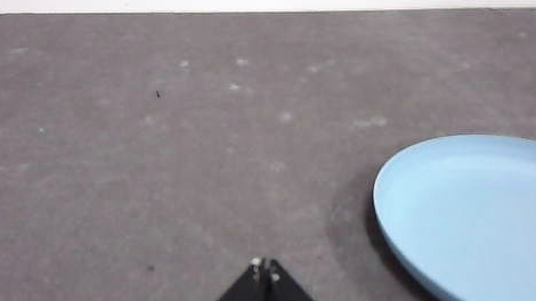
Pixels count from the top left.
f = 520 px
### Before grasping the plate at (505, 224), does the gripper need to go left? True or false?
false

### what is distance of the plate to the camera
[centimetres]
34.5 centimeters.

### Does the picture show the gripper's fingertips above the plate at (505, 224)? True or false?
False.

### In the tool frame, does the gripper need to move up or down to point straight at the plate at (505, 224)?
Down.

